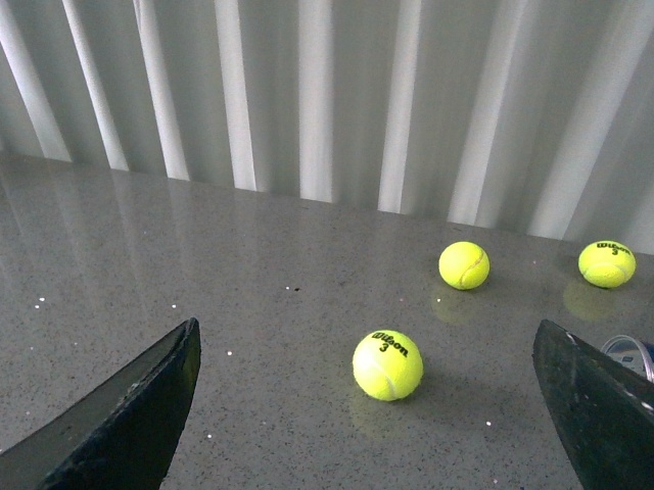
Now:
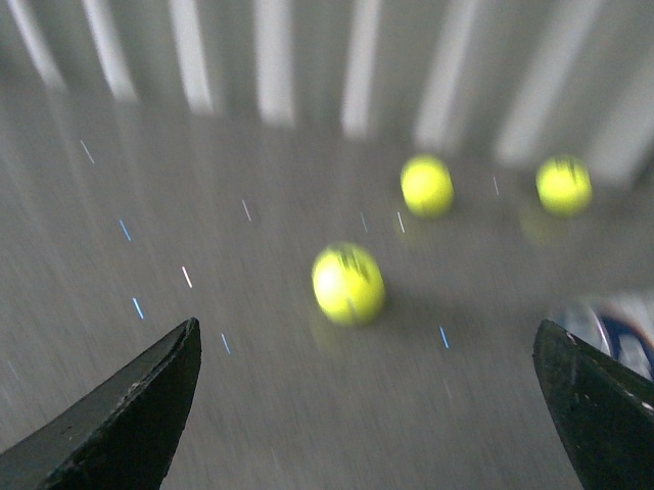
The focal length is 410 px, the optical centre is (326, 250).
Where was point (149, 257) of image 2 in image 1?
hidden
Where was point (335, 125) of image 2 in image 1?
[372, 203]
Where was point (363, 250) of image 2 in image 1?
[401, 330]
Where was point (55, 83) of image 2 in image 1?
[121, 169]
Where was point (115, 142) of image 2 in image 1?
[170, 222]
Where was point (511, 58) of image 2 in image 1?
[540, 140]
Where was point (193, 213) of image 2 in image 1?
[237, 288]
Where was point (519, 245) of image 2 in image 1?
[563, 322]
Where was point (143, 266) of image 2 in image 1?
hidden
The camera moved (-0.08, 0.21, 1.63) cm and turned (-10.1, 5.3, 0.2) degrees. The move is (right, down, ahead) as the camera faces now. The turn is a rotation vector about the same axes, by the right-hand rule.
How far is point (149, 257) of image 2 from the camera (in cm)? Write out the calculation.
Same point in image 1: hidden, so can't triangulate
Estimated depth ≈ 45.1 cm
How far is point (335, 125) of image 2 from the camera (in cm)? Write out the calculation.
Same point in image 1: (372, 203)
Lens distortion: small
Corrected for the turn = (372, 203) rotated by (10.1, -5.3, -0.2) degrees = (334, 128)
Disparity in y = 128 - 125 = 3 px, too small to triangulate
Estimated depth ≈ 72.6 cm
